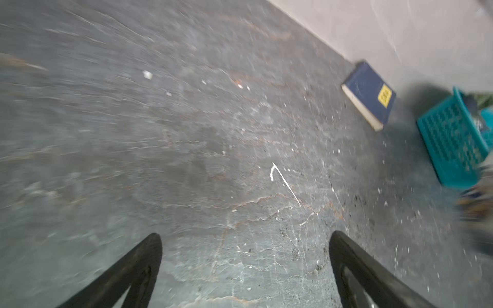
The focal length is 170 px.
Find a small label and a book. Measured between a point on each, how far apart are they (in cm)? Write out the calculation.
Small label: at (386, 92), depth: about 46.6 cm
Book: at (365, 88), depth: about 43.1 cm
Offset in the image plane: about 8.0 cm
Depth offset = 46.6 - 43.1 = 3.5 cm
Straight-line distance = sqrt(offset in the image plane^2 + depth offset^2) = sqrt(8.0^2 + 3.5^2) = 8.7 cm
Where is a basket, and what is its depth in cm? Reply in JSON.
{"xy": [439, 126], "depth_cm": 46.5}
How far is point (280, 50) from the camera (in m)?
0.354
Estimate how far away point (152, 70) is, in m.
0.224
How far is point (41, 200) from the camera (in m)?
0.144
